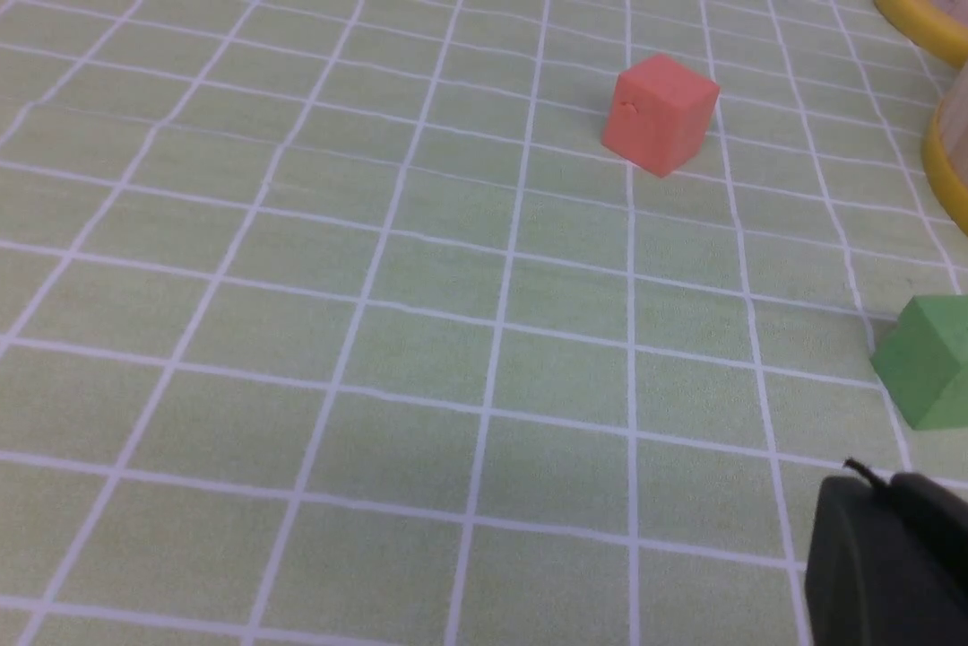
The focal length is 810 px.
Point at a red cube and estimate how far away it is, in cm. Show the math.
Pixel: (663, 101)
Edges: (632, 161), (684, 66)
Span in pixels = sqrt((684 - 632)**2 + (161 - 66)**2) = 108 px
Actual span ~ 4.8 cm
Distance = focal length * actual span / span in pixels = 810 * 4.8 / 108 = 36.0 cm
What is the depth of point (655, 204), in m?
0.351
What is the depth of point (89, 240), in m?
0.268
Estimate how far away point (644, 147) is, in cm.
36.1
